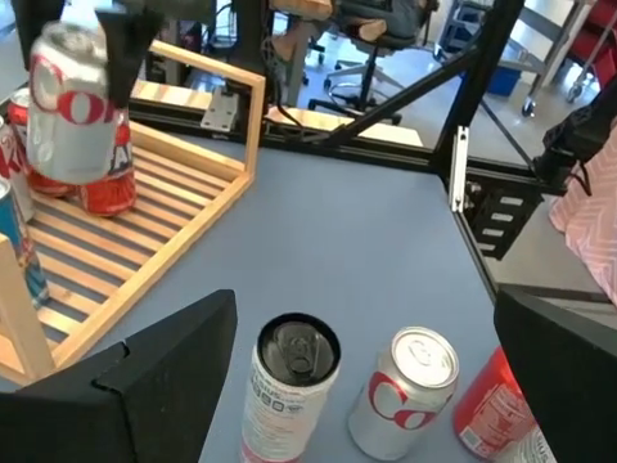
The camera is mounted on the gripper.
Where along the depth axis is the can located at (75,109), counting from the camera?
34.1cm
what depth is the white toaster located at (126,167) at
I can't spot any white toaster.
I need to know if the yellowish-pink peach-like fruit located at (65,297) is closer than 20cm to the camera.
This photo doesn't show any yellowish-pink peach-like fruit.
